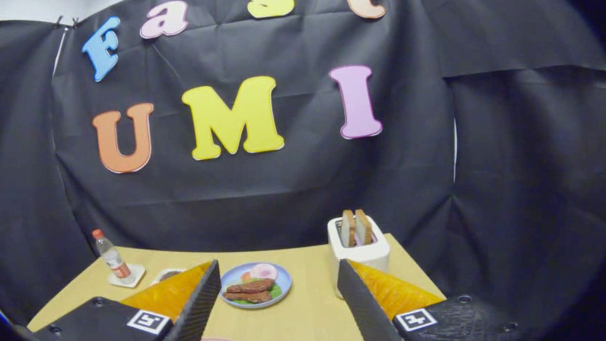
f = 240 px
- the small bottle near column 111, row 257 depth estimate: 44.8 centimetres
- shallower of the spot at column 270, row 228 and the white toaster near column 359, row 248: The white toaster near column 359, row 248
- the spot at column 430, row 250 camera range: 86.7 centimetres
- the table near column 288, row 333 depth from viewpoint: 37.4 centimetres
